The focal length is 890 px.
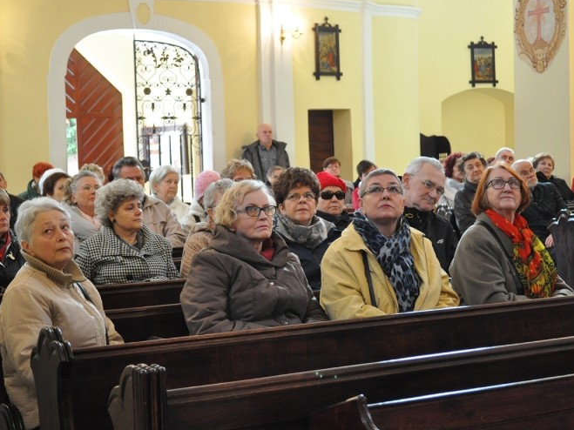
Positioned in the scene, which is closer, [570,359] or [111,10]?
[570,359]

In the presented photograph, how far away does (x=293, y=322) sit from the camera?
151 inches

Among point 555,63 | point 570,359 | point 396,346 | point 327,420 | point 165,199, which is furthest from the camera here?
point 555,63

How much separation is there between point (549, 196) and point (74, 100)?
9.23m

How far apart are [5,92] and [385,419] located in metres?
10.5

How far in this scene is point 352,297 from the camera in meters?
3.78

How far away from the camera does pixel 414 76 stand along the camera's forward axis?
1460 cm

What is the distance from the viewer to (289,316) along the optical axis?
12.7 ft

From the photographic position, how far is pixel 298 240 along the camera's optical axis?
467 cm

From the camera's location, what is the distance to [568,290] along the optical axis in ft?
14.0

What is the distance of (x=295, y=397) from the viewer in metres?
2.40

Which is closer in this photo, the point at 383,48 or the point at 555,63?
the point at 555,63

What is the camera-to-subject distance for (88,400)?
288 cm

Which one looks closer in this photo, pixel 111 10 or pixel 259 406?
pixel 259 406

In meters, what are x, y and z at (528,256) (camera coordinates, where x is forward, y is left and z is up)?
(4.17, -1.13, -0.19)

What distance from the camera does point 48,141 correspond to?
467 inches

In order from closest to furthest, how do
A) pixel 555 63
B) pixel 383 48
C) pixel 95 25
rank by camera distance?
pixel 555 63 → pixel 95 25 → pixel 383 48

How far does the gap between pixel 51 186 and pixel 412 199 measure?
10.3ft

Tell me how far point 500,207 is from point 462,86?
1422 centimetres

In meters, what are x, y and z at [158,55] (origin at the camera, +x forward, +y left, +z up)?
(13.33, 1.91, 2.38)

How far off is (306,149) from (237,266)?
983 cm

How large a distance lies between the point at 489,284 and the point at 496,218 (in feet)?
1.17

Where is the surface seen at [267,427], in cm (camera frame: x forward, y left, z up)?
(237, 5, -56)
